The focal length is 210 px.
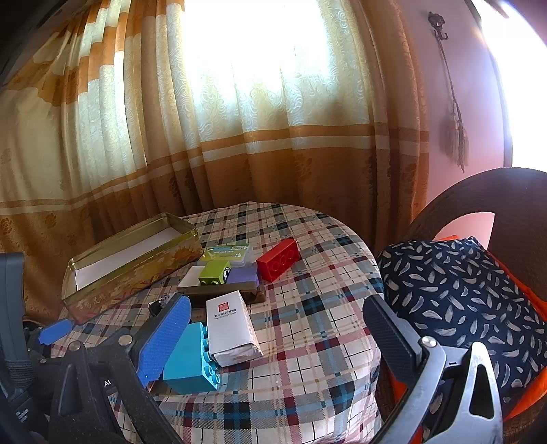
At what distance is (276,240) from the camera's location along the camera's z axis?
14.49 inches

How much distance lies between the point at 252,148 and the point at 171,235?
0.319 meters

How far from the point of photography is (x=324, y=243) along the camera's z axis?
0.321m

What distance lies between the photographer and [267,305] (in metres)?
0.233

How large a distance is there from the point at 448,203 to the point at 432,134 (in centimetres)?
24.9

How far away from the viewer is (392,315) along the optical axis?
0.262 ft

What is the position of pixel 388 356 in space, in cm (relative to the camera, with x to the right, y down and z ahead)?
(5.0, 5.4, 7.2)

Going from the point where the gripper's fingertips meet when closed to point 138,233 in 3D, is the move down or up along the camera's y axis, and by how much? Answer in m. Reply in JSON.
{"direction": "up", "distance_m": 0.041}

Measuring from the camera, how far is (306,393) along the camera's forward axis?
12.7 cm

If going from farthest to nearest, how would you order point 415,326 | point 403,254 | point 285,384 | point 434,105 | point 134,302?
point 434,105
point 403,254
point 134,302
point 415,326
point 285,384

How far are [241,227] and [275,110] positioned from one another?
38.6 centimetres

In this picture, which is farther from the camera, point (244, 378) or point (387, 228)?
point (387, 228)

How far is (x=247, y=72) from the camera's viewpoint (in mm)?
472

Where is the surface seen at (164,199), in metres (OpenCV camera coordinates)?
(-0.425, -0.137, 0.713)

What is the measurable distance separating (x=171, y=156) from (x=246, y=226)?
0.473 m

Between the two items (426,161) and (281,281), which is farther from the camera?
(426,161)

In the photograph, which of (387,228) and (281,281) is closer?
(281,281)

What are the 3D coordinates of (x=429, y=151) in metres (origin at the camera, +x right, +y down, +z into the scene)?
(0.477, -0.261, 0.485)

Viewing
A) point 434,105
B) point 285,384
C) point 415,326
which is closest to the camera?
point 285,384

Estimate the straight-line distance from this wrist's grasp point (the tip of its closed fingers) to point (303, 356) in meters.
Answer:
0.079

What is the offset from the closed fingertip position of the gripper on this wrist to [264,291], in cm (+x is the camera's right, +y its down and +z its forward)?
(-1.5, 3.3, 12.3)

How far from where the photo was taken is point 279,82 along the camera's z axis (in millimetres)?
496

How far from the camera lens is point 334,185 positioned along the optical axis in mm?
589

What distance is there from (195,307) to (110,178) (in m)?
1.022

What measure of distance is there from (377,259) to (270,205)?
0.282 meters

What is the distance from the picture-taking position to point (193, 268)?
0.294 m

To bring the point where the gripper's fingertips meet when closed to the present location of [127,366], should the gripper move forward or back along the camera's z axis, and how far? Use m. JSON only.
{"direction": "back", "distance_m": 0.082}
